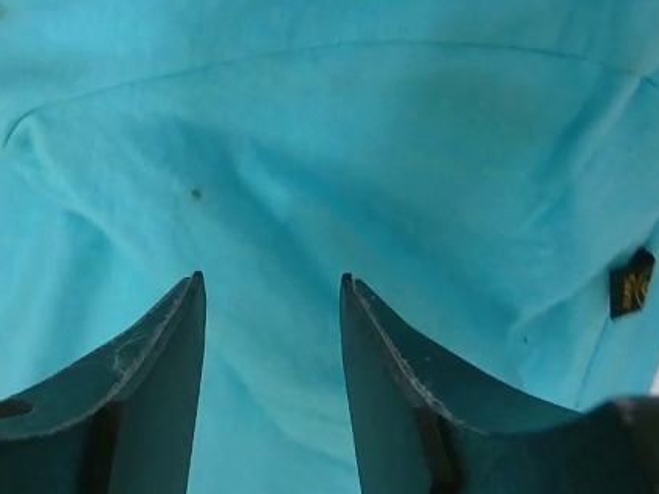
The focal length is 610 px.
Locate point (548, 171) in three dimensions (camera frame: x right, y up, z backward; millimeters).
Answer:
(61, 22, -174)

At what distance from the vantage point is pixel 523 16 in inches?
6.15

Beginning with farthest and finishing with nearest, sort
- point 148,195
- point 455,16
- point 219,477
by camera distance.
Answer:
1. point 219,477
2. point 148,195
3. point 455,16

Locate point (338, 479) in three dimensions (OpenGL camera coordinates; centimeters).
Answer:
(0.3, -8.5, -22.9)

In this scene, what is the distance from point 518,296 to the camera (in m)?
0.193

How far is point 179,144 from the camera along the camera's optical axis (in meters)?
0.181

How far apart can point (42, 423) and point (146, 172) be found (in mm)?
125

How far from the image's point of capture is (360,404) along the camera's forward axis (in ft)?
0.390

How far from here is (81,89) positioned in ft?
0.586

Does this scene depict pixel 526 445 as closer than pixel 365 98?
Yes

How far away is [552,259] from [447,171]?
42mm

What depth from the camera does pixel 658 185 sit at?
17.0cm

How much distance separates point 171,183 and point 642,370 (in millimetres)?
164

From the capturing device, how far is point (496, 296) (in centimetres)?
19.4

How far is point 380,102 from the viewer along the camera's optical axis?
6.65 inches

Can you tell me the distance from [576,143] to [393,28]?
5.8cm

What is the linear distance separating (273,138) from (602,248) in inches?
3.97

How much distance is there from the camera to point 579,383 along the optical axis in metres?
0.208

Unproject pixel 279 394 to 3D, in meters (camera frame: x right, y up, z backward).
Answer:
(-0.018, -0.051, -0.215)

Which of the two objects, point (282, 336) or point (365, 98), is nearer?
point (365, 98)

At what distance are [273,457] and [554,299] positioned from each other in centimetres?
11.4

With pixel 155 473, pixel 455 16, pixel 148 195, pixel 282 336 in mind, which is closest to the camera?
pixel 155 473

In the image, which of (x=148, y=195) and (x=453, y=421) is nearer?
(x=453, y=421)
